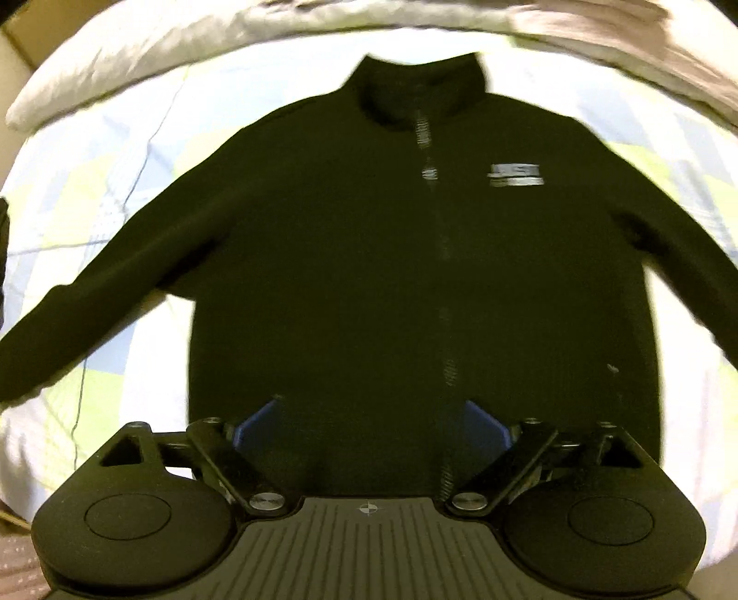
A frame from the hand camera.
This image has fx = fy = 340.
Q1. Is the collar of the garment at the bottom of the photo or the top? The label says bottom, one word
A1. Top.

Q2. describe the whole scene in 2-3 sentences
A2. A dark, long-sleeved zip-up jacket is spread out on a pale sheet with blue and yellow-green patches. Bunched light-coloured fabric lies along the top edge. The black gripper is in the foreground at the bottom, its two fingers over the lower part of the jacket.

Q3. What's the range from the camera to the jacket at <346, 276>?
A3. About 0.270 m.

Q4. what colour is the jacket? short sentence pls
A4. The jacket looks black.

Q5. Estimate depth: the logo at <514, 175>.
A5. Maybe 0.275 m.

